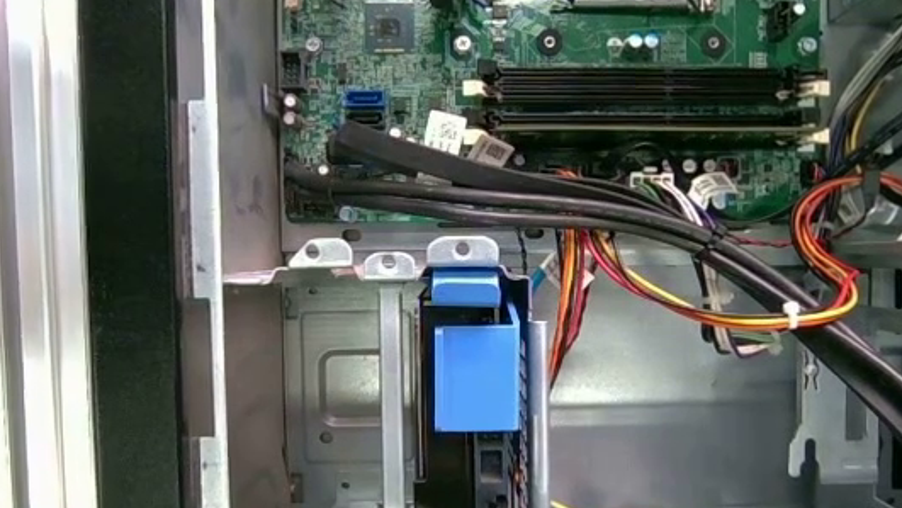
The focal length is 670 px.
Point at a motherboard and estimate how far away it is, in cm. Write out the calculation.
Pixel: (580, 16)
Endpoints: (281, 45), (817, 45)
Size in pixels = 817 - 281 = 536 px
Real size ≈ 24.1 cm
Distance from the camera = focal length × real size / size in pixels = 670 × 24.1 / 536 = 30.1 cm
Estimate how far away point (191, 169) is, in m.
0.149
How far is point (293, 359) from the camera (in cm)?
31.4
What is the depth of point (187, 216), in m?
0.149
